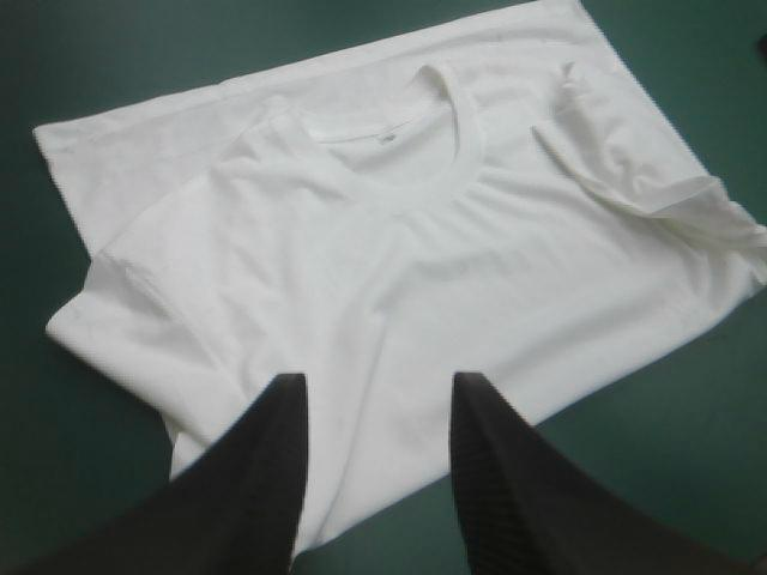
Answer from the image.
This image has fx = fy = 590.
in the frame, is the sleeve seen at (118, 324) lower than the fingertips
No
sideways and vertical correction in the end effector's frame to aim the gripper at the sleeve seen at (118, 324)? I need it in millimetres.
Left by 169 millimetres, down by 106 millimetres
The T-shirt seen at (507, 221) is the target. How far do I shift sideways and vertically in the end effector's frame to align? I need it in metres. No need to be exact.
Right by 0.11 metres, down by 0.07 metres
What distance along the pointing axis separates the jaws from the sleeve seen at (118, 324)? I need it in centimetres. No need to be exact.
Around 25 centimetres
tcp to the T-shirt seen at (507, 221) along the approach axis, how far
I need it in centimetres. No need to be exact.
Around 37 centimetres
